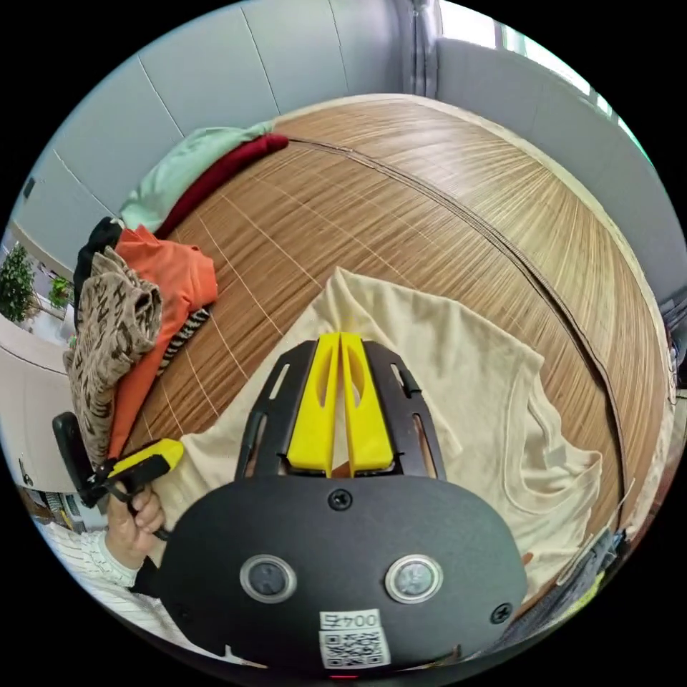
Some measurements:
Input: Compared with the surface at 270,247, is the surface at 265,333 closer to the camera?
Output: yes
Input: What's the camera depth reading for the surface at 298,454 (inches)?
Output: ~2.4 inches
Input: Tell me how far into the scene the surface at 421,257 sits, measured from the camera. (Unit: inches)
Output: ~7.5 inches
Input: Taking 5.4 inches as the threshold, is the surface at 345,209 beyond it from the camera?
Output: yes
